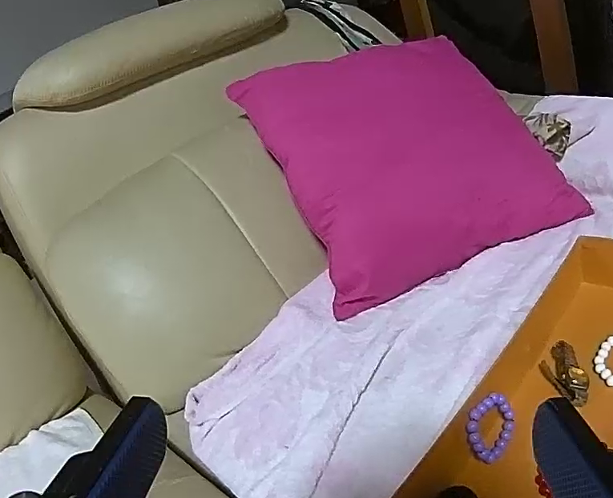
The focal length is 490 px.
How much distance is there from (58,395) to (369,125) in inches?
22.49

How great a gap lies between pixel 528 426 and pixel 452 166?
0.350m

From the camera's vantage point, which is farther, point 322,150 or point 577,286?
point 322,150

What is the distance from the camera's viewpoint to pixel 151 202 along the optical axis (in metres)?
0.629

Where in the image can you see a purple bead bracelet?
(489, 427)

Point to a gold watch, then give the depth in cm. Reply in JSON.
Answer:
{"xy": [566, 374], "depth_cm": 36.7}

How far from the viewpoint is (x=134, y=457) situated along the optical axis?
94mm

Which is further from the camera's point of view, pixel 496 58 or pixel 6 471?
pixel 496 58

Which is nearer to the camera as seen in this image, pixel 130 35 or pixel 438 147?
pixel 438 147

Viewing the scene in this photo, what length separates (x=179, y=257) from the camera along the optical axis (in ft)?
1.987

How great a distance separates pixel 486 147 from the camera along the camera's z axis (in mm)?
618

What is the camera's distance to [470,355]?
0.455 meters

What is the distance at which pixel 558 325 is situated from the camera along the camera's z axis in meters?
0.438

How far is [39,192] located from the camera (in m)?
0.642

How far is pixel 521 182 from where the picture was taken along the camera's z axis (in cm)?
60.6

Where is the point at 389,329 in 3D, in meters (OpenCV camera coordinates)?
(0.091, 0.089, 0.530)

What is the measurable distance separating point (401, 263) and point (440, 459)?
284mm

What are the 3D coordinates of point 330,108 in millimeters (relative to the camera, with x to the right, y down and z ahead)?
(30, -184, 628)

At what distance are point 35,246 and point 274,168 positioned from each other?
36.9 centimetres
